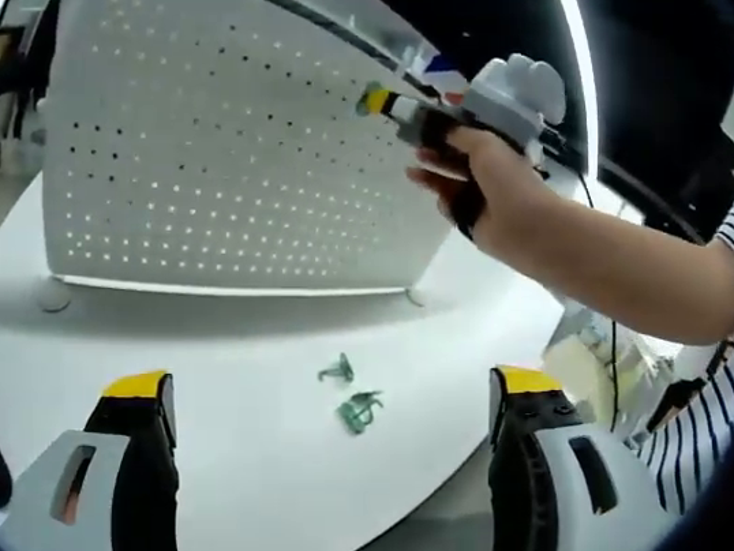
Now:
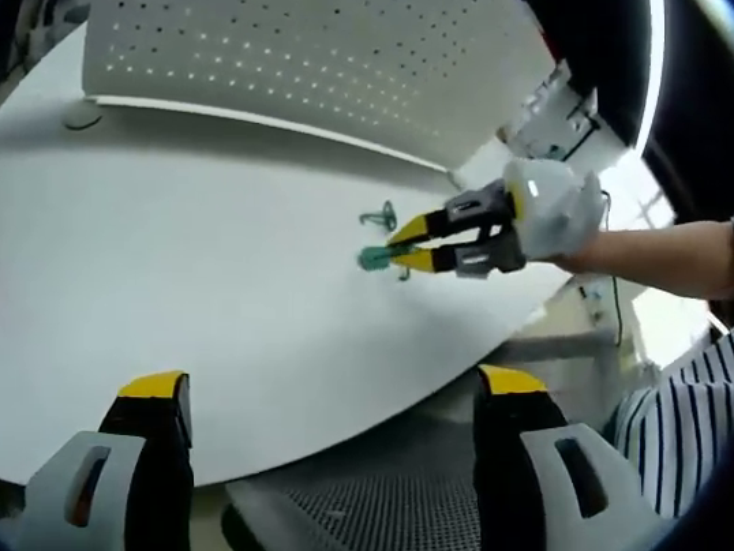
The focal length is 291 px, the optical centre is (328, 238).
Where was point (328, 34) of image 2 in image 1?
[260, 208]
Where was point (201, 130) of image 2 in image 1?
[161, 312]
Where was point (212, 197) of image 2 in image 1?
[181, 384]
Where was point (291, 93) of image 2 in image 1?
[237, 266]
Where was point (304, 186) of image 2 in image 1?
[262, 357]
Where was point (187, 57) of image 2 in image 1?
[136, 245]
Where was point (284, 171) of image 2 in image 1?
[241, 345]
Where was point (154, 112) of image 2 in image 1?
[117, 294]
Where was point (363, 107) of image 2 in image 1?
[307, 263]
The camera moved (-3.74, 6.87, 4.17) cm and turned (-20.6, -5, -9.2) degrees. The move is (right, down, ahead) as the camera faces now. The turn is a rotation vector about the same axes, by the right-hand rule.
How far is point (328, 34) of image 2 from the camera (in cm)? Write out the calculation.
Match in image 1: (260, 208)
Lens distortion: too large to triangulate
Depth ≈ 28.1 cm
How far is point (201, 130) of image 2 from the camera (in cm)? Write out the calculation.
Match in image 1: (161, 312)
Lens distortion: too large to triangulate
Depth ≈ 30.2 cm
